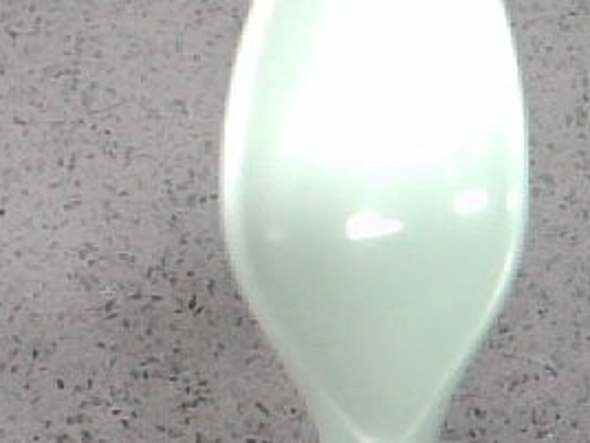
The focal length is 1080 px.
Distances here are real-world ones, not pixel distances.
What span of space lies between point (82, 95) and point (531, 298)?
0.137 metres

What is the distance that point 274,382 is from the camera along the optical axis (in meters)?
0.279

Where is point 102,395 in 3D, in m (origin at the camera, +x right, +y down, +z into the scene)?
(-0.048, 0.044, 0.277)

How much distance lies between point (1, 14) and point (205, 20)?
58 mm

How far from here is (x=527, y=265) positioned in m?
0.295

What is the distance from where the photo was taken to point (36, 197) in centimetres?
30.0

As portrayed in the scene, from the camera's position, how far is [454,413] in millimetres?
277

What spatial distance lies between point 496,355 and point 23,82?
152 mm

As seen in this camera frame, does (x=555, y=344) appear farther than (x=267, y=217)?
Yes

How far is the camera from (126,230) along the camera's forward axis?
0.972 feet

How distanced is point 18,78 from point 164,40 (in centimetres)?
4.2

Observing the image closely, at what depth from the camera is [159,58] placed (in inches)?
12.59

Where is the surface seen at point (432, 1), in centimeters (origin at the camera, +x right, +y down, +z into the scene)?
(1.8, -2.9, 14.7)

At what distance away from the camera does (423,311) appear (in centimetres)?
13.1

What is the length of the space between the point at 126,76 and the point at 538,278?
5.09 inches

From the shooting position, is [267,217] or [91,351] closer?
[267,217]

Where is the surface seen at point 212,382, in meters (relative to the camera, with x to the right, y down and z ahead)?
(-0.021, 0.041, 0.279)

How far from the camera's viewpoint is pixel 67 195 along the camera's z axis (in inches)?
11.82

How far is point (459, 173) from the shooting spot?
138 mm

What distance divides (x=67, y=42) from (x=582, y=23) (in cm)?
15.3
